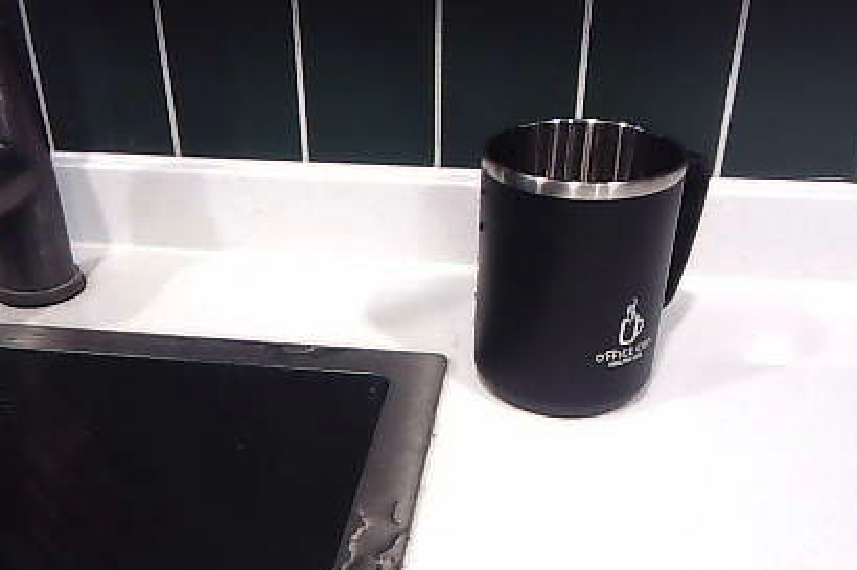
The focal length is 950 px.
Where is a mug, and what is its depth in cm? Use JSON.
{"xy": [590, 203], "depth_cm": 36.5}
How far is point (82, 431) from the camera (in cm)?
49.2
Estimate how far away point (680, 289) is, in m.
0.532
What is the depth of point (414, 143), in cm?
53.8
